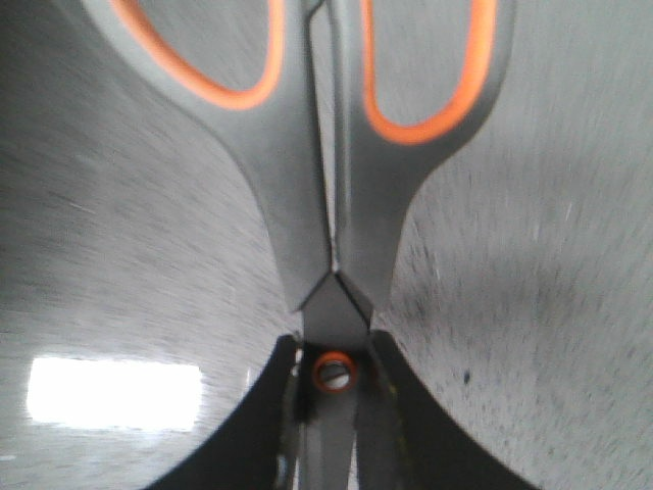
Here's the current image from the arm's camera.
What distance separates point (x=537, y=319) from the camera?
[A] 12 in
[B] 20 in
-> [A] 12 in
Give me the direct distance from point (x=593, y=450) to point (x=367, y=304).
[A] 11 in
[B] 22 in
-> [A] 11 in
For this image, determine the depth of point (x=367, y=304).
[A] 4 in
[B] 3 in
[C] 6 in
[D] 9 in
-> [A] 4 in
